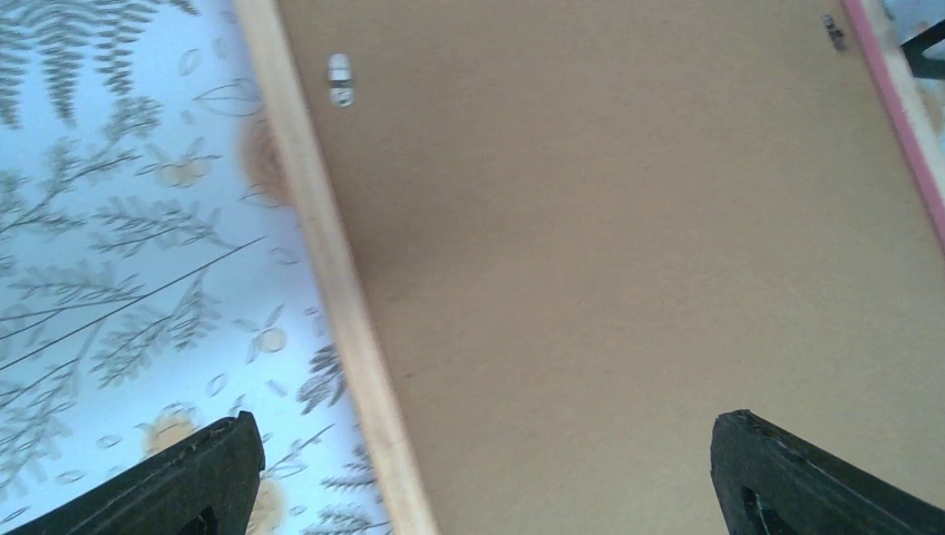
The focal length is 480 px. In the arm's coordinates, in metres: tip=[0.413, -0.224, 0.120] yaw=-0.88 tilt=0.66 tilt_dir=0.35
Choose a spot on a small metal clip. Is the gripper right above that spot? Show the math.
Small metal clip: pixel (835, 32)
Spot straight below the gripper: (418, 396)
Offset right in the image ≈ 0.248 m
Offset up in the image ≈ 0.204 m
Image right, in the arm's axes = (cos(yaw), sin(yaw)) = (cos(-0.88), sin(-0.88)) = (0.637, -0.771)
Image up, in the arm's axes = (-sin(yaw), cos(yaw)) = (0.771, 0.637)
Move = offset right * image right + offset up * image up = 0.248 * (0.637, -0.771) + 0.204 * (0.771, 0.637) = (0.315, -0.061) m
Goal = tip + move = (0.413, -0.224) + (0.315, -0.061) = (0.728, -0.285) m
Length of the move = sqrt(0.315^2 + (-0.061)^2) = 0.321 m
Lined up (within 0.02 m)? 0.321 >= 0.02, so no
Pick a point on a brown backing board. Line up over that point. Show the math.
Brown backing board: pixel (641, 236)
Spot straight below the gripper: (418, 396)
Offset right in the image ≈ 0.109 m
Offset up in the image ≈ 0.072 m
Image right, in the arm's axes = (cos(yaw), sin(yaw)) = (cos(-0.88), sin(-0.88)) = (0.637, -0.771)
Image up, in the arm's axes = (-sin(yaw), cos(yaw)) = (0.771, 0.637)
Move = offset right * image right + offset up * image up = 0.109 * (0.637, -0.771) + 0.072 * (0.771, 0.637) = (0.125, -0.038) m
Goal = tip + move = (0.413, -0.224) + (0.125, -0.038) = (0.538, -0.262) m
Length of the move = sqrt(0.125^2 + (-0.038)^2) = 0.131 m
Lined up before the move (within 0.02 m)? 0.131 >= 0.02, so no
